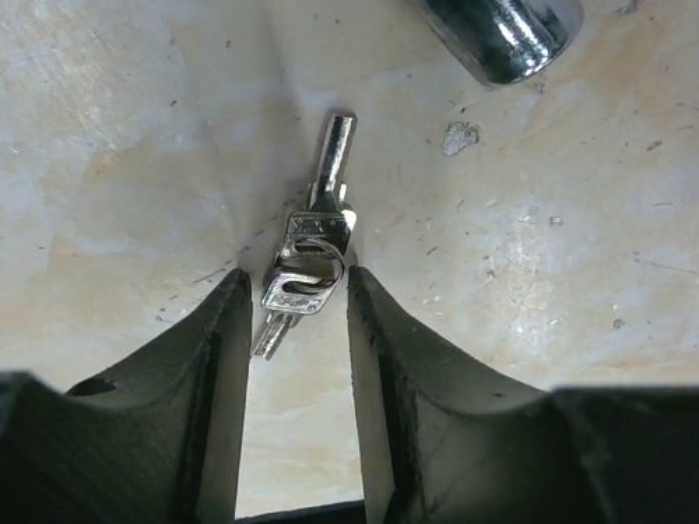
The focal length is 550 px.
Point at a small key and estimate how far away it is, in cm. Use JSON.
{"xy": [308, 273], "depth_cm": 14.6}
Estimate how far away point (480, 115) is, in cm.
12.4
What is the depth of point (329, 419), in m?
0.19
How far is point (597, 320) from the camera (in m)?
0.17
